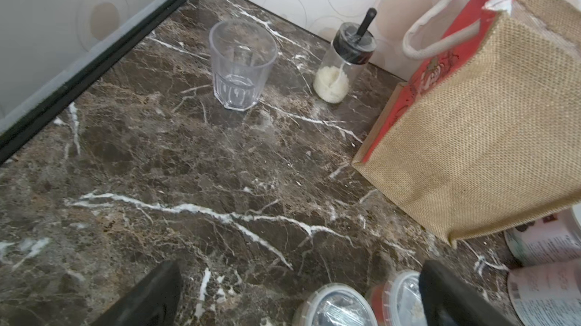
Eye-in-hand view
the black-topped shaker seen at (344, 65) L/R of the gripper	Right.
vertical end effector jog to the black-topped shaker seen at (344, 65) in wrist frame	Up 0.4 inches.
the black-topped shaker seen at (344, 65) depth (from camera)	14.5 inches.
